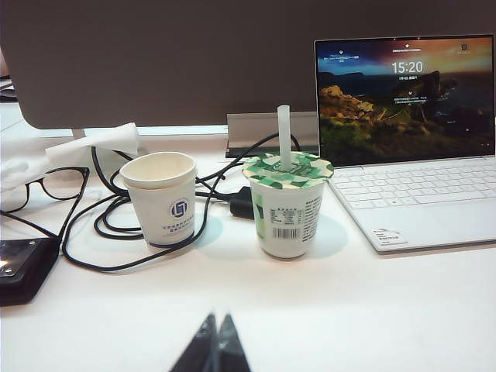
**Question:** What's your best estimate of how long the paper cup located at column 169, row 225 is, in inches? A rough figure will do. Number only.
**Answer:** 4

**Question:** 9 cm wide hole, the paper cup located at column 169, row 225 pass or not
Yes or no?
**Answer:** Yes.

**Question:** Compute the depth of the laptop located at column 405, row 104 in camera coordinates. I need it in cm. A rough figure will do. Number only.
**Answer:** 57

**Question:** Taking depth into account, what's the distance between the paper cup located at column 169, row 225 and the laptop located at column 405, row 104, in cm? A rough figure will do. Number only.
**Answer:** 42

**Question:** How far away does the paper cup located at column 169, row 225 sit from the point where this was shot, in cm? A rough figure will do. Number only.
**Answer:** 37

